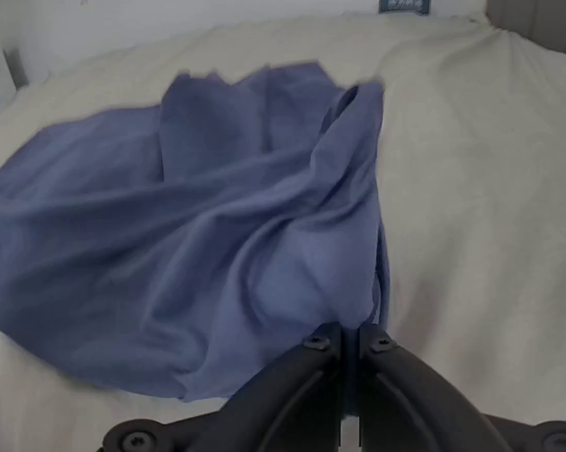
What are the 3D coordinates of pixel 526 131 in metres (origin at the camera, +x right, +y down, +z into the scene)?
(0.252, -0.099, 0.222)

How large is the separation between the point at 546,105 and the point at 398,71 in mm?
208

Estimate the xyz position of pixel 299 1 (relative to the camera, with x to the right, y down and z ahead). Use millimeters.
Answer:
(15, -751, 797)

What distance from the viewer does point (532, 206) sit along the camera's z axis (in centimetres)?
17.0

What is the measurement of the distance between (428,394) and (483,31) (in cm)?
78.7

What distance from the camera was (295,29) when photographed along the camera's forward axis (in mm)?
603

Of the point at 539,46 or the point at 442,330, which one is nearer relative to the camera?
the point at 442,330

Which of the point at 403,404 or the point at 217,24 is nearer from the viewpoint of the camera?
the point at 403,404

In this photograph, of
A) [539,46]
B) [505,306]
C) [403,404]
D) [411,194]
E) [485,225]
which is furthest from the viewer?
[539,46]

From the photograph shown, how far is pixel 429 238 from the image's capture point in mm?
177

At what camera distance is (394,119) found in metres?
0.26

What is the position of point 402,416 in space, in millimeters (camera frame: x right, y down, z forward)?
(27, 49, 60)

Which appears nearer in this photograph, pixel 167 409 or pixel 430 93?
pixel 167 409

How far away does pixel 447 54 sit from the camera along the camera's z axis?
1.174ft

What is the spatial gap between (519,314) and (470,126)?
0.20 m

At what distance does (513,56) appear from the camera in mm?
343

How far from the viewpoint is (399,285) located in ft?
0.53

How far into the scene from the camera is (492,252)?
0.16 m

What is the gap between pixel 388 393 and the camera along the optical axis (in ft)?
0.23

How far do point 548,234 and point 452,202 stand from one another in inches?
3.22

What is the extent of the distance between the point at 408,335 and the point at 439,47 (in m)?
0.48

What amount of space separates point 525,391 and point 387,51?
1.547 feet

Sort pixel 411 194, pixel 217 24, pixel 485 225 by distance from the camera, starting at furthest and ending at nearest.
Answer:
pixel 217 24, pixel 411 194, pixel 485 225
